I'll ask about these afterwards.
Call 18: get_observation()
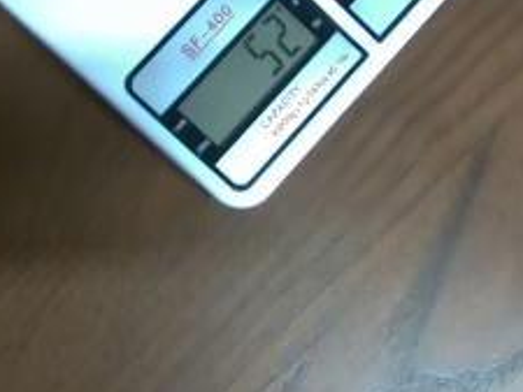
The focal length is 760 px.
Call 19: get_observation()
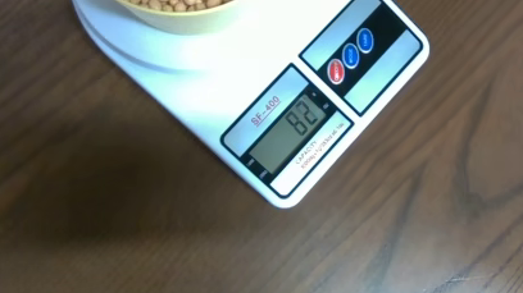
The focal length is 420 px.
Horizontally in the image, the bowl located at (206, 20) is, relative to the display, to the left.
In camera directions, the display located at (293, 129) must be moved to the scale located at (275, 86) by 0.010 meters left, 0.027 meters up and 0.002 meters back.
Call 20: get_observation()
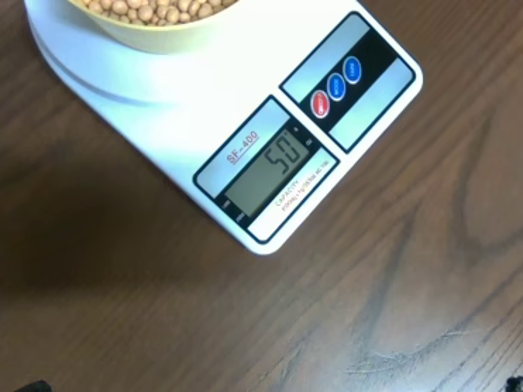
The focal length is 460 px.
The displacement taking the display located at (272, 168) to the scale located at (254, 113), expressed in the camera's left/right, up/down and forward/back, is 0.010 meters left, 0.031 meters up and 0.002 meters back.
